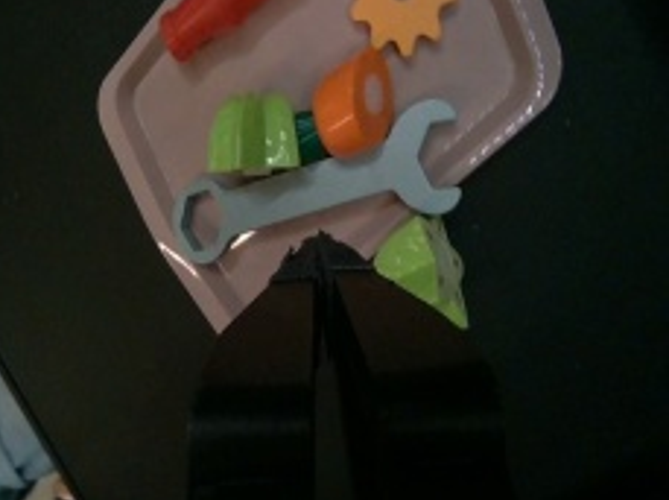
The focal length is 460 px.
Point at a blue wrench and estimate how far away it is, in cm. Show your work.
Position in the image: (316, 188)
Edges: (173, 212), (416, 161)
Apparent span = sqrt((416 - 173)^2 + (212 - 161)^2) = 248 px
Actual span: about 13.7 cm
Distance = focal length * actual span / apparent span = 460 * 13.7 / 248 = 25.4 cm
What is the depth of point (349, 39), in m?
0.239
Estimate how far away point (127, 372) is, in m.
0.300
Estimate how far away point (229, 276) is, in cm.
27.6
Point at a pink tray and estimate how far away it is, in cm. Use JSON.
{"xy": [521, 36], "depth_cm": 21.2}
